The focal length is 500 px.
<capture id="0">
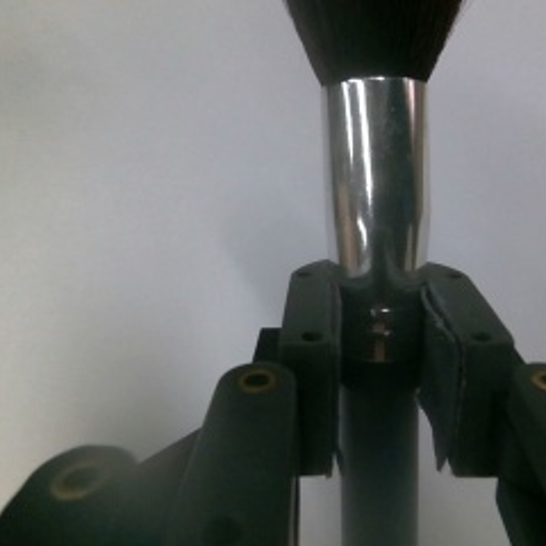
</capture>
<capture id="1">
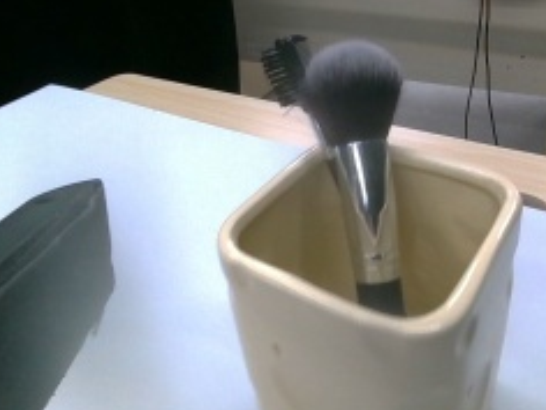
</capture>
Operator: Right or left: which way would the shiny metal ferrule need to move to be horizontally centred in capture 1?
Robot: Left.
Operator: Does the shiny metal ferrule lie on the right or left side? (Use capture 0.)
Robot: Right.
